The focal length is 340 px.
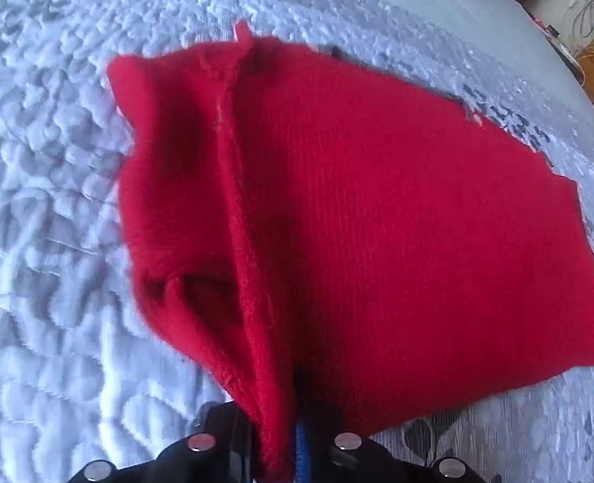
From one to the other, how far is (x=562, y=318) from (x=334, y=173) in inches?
9.15

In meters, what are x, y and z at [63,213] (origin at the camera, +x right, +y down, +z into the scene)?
(-0.111, -0.018, 0.136)

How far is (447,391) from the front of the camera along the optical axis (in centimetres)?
14.6

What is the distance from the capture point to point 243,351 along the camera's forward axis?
11.4cm

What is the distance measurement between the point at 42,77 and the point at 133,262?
17.1 cm

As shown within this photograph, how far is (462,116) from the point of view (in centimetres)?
32.3

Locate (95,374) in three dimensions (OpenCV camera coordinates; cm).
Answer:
(-7.9, 5.0, 10.9)

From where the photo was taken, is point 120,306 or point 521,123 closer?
point 120,306

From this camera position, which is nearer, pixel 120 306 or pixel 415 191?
pixel 120 306

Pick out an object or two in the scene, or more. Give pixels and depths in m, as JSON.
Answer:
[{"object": "red sweater", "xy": [383, 223], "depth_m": 0.182}]

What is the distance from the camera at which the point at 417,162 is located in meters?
0.23

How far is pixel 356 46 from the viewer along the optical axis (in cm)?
31.1

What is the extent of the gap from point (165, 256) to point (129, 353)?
0.04 metres

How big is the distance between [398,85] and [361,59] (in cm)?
4.4

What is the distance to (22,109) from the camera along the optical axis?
151mm

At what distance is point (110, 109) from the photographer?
0.17 m

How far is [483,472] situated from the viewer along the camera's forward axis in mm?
145

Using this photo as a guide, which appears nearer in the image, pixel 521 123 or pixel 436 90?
pixel 436 90
